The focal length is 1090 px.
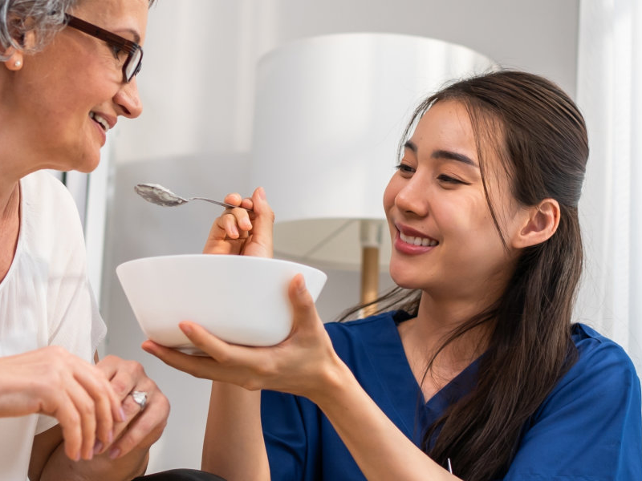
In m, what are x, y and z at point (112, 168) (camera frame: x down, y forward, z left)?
(-0.15, 2.23, 0.43)

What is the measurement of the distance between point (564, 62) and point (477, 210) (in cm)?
111

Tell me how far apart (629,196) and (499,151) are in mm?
561

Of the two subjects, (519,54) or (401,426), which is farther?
(519,54)

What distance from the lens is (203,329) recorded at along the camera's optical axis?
1.00 metres

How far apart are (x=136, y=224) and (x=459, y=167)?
103 cm

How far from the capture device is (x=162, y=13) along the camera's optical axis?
239cm

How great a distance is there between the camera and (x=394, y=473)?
1213 mm

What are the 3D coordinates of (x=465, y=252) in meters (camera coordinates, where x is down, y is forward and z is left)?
(0.02, 1.44, -0.18)

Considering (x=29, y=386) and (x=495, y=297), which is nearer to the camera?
(x=29, y=386)

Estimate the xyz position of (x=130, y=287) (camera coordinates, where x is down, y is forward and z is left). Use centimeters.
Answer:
(5, 104, 18)

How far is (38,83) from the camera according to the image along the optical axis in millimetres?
1126

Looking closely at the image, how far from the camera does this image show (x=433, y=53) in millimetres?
1991

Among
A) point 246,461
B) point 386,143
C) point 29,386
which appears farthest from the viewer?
point 386,143

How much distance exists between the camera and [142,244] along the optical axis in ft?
7.52

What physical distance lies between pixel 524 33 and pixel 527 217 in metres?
1.05

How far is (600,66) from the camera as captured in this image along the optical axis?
2.13m

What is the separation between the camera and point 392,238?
1.48 m

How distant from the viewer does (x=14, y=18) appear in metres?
1.10

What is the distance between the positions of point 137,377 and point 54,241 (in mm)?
312

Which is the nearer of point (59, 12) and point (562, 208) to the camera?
point (59, 12)

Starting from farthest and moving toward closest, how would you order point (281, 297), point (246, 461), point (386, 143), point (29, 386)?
point (386, 143) > point (246, 461) > point (281, 297) > point (29, 386)

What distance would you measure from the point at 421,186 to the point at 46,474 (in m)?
0.60
